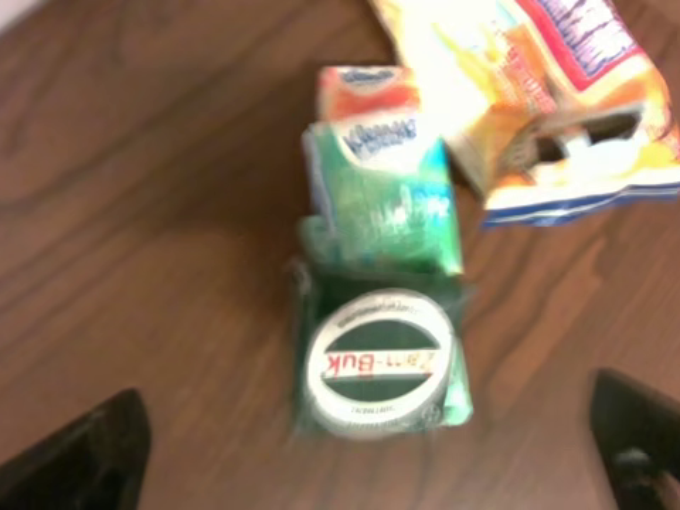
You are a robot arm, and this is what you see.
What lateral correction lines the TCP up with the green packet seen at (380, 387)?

right 0.4 inches

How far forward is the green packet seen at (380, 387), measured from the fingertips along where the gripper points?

2.8 inches

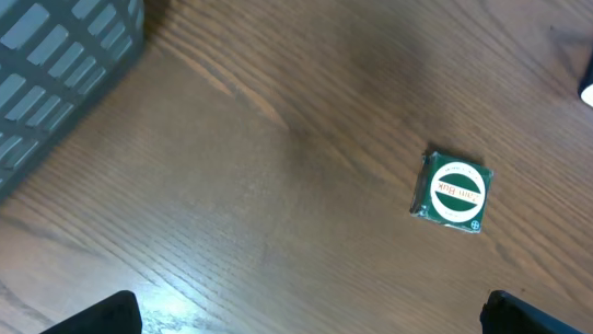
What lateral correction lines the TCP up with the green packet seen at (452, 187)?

right 5.3 inches

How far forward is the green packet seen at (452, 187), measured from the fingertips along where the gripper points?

8.9 inches

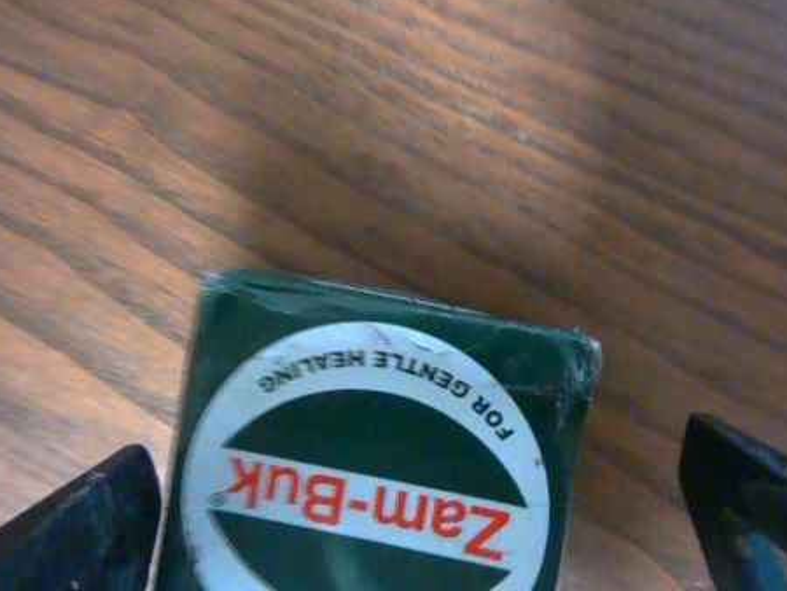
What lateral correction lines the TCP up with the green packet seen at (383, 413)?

left 0.1 inches

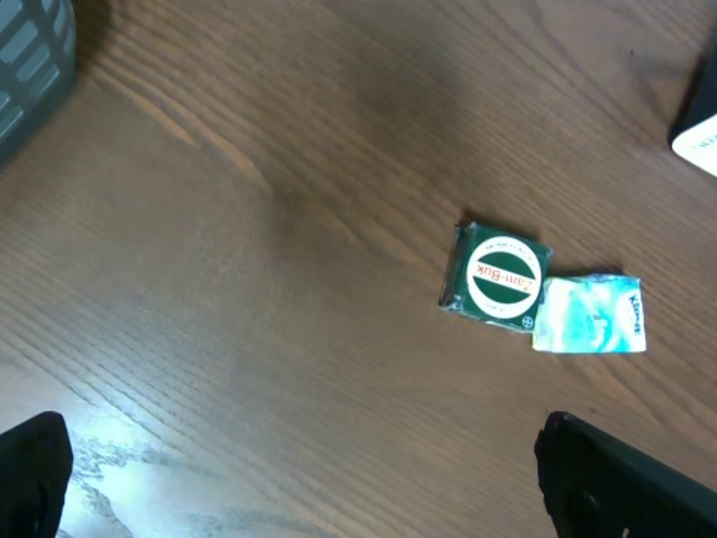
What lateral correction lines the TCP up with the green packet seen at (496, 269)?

right 5.3 inches

